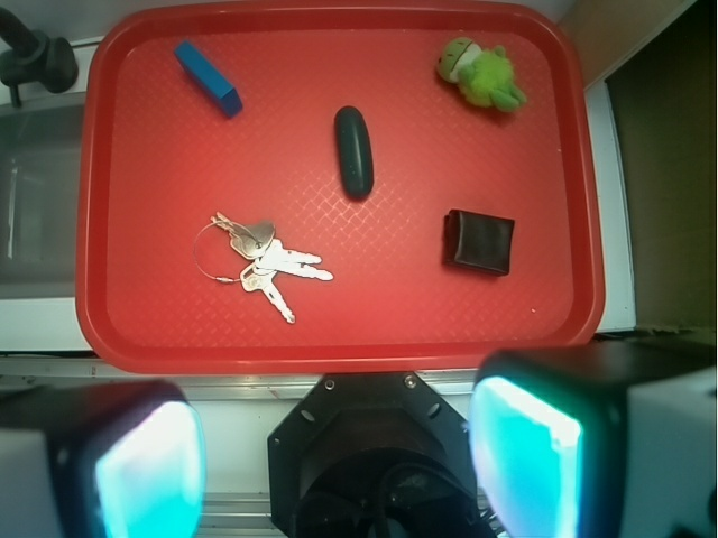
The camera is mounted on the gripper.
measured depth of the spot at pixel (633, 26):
24.5 cm
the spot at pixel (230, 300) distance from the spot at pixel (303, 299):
5.8 cm
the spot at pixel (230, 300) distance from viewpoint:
29.5 cm
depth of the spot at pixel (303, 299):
29.6 cm
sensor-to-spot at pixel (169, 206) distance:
30.1 cm
